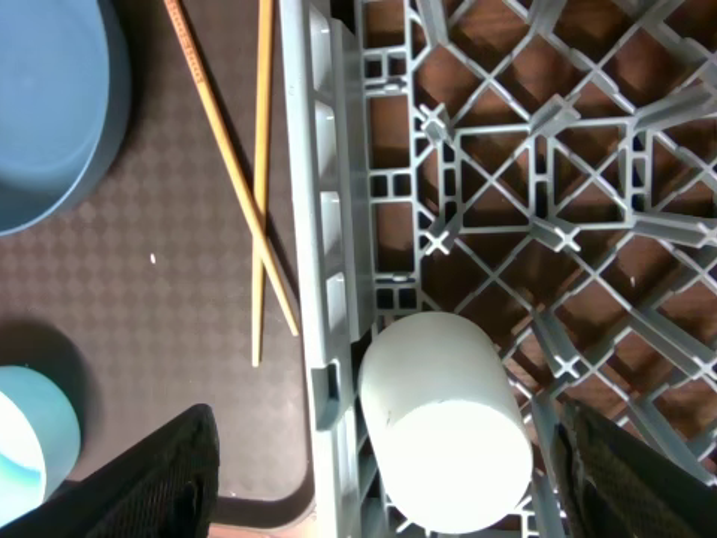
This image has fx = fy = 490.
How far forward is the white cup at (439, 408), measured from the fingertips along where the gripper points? roughly 6.9 centimeters
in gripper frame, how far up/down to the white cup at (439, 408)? down 5.1 centimeters
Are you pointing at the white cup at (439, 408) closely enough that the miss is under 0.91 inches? no
